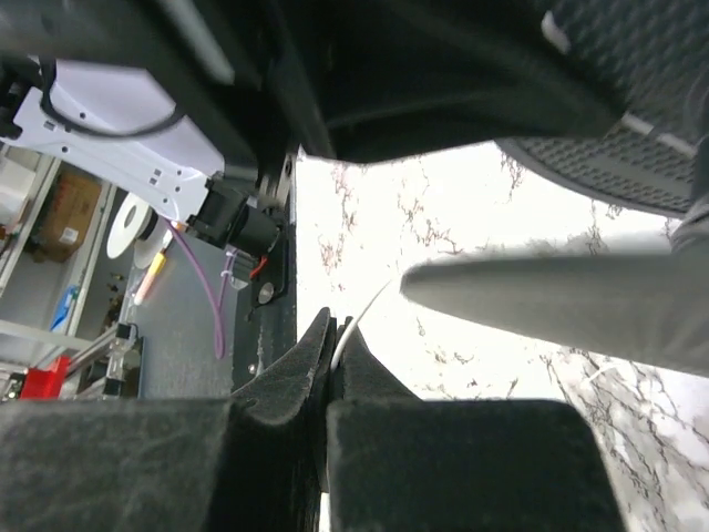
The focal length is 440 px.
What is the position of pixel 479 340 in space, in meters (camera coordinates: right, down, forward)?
(0.100, 0.059, 0.360)

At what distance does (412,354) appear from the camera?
400 mm

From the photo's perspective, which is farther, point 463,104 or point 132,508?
point 463,104

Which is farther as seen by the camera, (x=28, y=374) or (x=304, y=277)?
(x=28, y=374)

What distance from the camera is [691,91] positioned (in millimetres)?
103

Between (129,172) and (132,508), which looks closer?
(132,508)

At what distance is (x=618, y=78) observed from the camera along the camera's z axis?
0.11 m

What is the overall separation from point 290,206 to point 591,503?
0.63 meters

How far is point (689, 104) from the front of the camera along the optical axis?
0.11m

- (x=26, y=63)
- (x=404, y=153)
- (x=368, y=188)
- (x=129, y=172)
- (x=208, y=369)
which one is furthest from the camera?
(x=208, y=369)

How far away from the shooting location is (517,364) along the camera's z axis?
33.0 centimetres

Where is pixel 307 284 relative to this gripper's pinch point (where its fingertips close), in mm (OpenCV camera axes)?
(-58, -1, 399)

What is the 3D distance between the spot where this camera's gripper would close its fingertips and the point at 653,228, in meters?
0.27

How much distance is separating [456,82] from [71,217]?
2.67 meters

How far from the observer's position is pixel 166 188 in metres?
0.48

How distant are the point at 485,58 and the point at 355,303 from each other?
1.285ft

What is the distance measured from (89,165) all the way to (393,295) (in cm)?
33.1

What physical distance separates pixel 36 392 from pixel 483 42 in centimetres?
119.3

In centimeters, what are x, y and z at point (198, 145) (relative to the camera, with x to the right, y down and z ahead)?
(-17.6, -13.6, 47.7)

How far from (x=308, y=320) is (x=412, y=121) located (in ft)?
1.38

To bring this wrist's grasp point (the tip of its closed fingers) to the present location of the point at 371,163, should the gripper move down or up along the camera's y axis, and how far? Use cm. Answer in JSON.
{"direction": "up", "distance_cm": 5.1}

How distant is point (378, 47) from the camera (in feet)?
0.33

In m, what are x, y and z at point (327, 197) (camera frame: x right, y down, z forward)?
(-0.041, -0.096, 0.587)

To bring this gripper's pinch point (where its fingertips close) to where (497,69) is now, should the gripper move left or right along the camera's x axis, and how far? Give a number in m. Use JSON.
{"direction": "right", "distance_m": 0.038}

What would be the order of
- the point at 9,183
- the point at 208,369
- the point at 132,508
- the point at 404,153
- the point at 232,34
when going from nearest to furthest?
the point at 132,508 < the point at 232,34 < the point at 404,153 < the point at 208,369 < the point at 9,183

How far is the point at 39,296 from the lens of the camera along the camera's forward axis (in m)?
2.21

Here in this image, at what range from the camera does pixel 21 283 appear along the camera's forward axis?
7.123 ft
